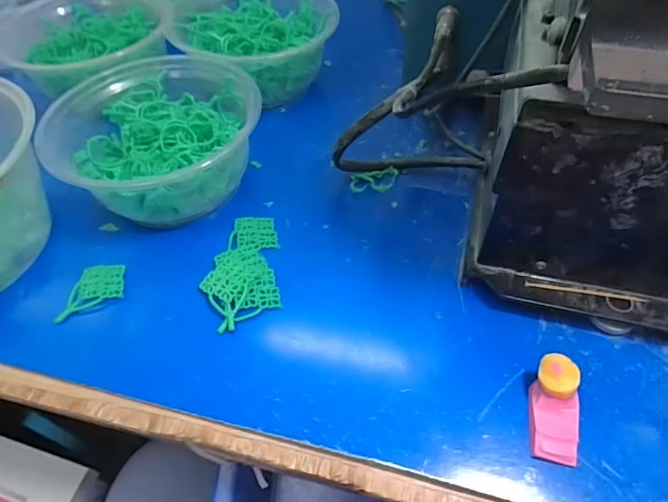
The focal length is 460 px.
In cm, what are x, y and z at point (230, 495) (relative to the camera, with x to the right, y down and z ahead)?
(-6.0, 14.1, 26.4)

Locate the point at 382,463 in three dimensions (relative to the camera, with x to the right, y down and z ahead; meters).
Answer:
(0.022, 0.098, 0.209)

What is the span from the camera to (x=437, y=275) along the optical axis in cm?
27.4

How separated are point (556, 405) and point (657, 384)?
5.7 centimetres

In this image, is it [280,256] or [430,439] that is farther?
[280,256]

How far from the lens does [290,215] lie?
0.309 metres

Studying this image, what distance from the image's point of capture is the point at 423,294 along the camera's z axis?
0.267 meters

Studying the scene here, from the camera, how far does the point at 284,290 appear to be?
10.60 inches

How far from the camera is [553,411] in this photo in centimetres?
21.5

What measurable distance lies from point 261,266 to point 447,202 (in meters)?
0.133

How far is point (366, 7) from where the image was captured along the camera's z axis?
0.503 meters

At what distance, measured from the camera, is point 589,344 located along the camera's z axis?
0.242m

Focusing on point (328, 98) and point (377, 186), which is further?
point (328, 98)

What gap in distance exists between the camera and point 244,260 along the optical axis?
277 mm

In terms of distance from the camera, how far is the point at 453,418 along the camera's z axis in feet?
0.725

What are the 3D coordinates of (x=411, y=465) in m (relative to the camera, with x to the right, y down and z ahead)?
(0.035, 0.098, 0.209)

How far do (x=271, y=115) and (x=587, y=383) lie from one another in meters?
0.297

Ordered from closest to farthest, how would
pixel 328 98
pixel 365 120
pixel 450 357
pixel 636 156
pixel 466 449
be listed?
pixel 636 156 → pixel 466 449 → pixel 450 357 → pixel 365 120 → pixel 328 98

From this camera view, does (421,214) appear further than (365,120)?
Yes

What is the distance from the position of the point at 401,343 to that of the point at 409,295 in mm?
32

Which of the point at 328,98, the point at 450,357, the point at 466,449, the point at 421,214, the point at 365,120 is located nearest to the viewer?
the point at 466,449

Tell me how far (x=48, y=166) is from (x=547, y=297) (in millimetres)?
294

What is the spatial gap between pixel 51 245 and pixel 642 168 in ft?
1.100
